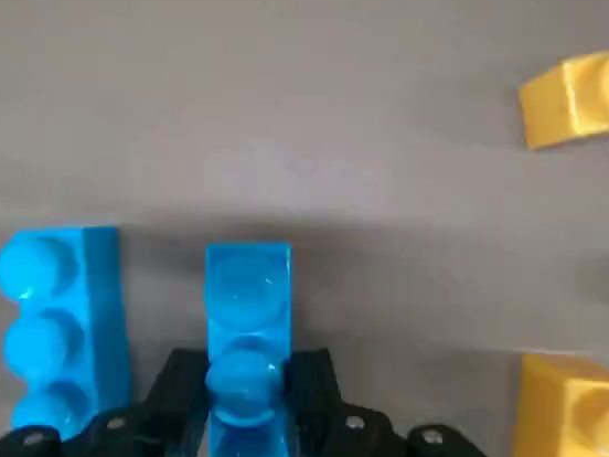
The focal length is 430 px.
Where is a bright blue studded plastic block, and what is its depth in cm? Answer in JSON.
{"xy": [65, 347], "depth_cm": 17.3}
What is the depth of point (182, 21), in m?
0.216
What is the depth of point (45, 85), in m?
0.220
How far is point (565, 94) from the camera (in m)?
0.177
